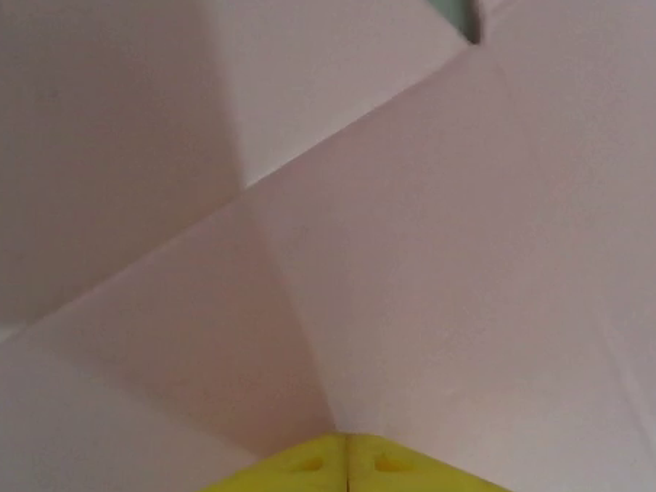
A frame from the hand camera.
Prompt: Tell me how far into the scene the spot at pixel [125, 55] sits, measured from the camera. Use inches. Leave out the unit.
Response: 3.0

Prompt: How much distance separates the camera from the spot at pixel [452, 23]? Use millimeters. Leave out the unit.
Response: 87

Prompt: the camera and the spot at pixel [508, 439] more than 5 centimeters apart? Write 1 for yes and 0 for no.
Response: 1

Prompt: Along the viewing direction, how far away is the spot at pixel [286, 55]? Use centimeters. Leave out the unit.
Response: 8.2

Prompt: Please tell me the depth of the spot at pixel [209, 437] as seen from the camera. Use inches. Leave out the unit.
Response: 3.6

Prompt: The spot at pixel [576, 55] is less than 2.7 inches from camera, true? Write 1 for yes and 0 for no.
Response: 0

